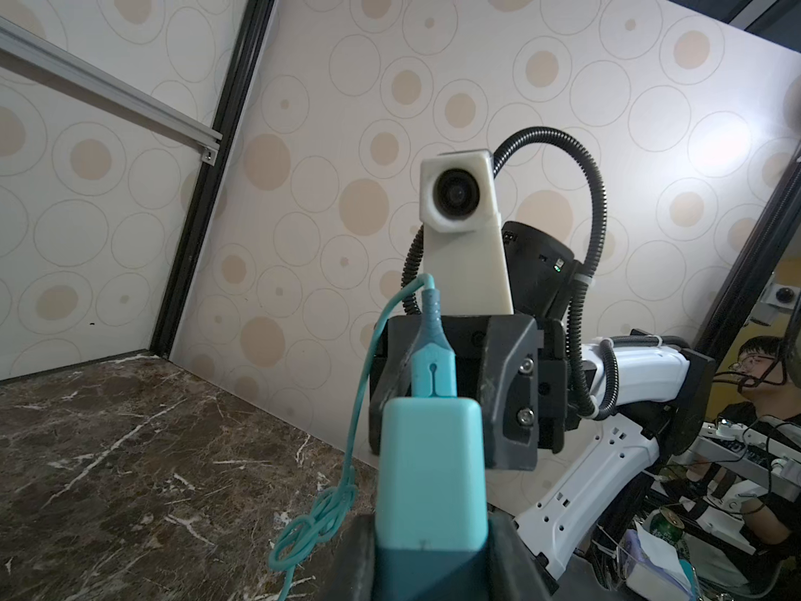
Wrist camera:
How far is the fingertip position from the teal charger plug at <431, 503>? Approximately 0.6 in.
